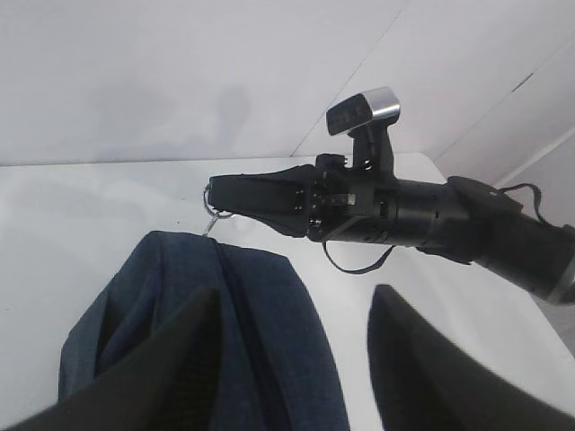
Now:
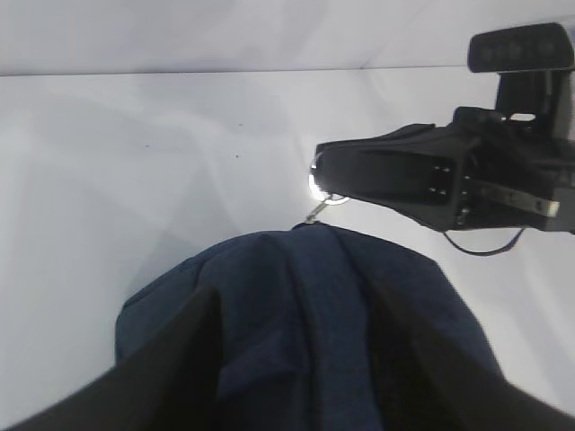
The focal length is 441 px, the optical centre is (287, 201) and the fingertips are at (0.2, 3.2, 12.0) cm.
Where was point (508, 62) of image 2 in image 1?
[346, 124]
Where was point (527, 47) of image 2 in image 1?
[352, 112]
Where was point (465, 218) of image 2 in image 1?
[320, 227]
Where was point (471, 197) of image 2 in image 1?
[319, 209]
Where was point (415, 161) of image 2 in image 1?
[283, 187]
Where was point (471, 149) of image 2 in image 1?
[319, 176]
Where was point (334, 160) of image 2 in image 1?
[222, 186]
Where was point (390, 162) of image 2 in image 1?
[263, 187]
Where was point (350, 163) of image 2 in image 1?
[232, 188]
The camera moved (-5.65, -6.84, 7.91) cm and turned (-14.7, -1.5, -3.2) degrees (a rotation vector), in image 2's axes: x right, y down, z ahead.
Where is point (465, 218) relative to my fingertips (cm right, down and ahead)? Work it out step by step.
Same point in image 1: (320, 227)
Lens distortion: small
Without the rotation = (320, 227) rotated by (14.7, 1.5, 3.2) degrees = (334, 115)
Shift in x = 334 − 465 = -131 px
Pixels from centre = 334 − 287 = 47 px
Depth = (focal length × move right − pixels from centre × move ahead) / shift = (441 × (-5.65) − 47 × 7.91) / (-131) = (-2491.65 − 371.77) / (-131) = -2863.42 / (-131) = 21.9 cm
Right of the camera = (x − centre x) × depth / focal length = (465 − 287) × 21.9 / 441 = 8.8 cm
Down from the camera = (y − centre y) × depth / focal length = (218 − 201) × 21.9 / 441 = 0.8 cm
Offset = (right, down, depth) − fingertips = (8.8, 0.8, 21.9) − (0.2, 3.2, 12.0) = (8.6, -2.4, 9.9) cm
Would the fingertips close on that exact spot? no
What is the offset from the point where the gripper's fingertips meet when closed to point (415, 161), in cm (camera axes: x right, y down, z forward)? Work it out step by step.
Same point in image 1: (283, 187)
Lens distortion: small
Without the rotation = (283, 187) rotated by (14.7, 1.5, 3.2) degrees = (299, 70)
Shift in x = 299 − 415 = -116 px
Pixels from centre = 299 − 287 = 12 px
Depth = (focal length × move right − pixels from centre × move ahead) / shift = (441 × (-5.65) − 12 × 7.91) / (-116) = (-2491.65 − 94.92) / (-116) = -2586.57 / (-116) = 22.3 cm
Right of the camera = (x − centre x) × depth / focal length = (415 − 287) × 22.3 / 441 = 6.5 cm
Down from the camera = (y − centre y) × depth / focal length = (161 − 201) × 22.3 / 441 = -2.0 cm
Offset = (right, down, depth) − fingertips = (6.5, -2.0, 22.3) − (0.2, 3.2, 12.0) = (6.3, -5.2, 10.3) cm
Would the fingertips close on that exact spot? no
